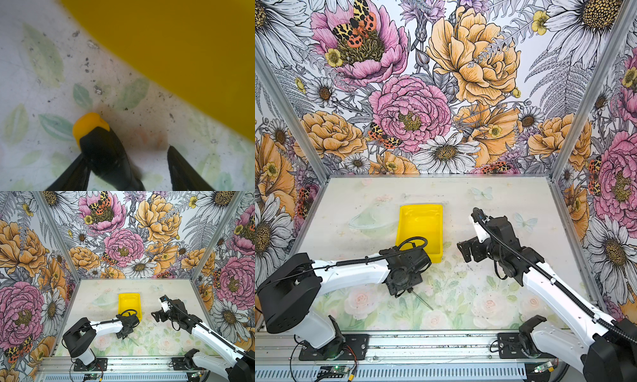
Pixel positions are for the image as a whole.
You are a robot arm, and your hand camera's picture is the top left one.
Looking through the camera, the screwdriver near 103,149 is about 8 cm away.
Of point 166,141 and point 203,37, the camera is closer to point 203,37.
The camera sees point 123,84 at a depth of 9 cm.
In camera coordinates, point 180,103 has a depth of 9 cm.
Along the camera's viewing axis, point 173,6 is 7 cm out.
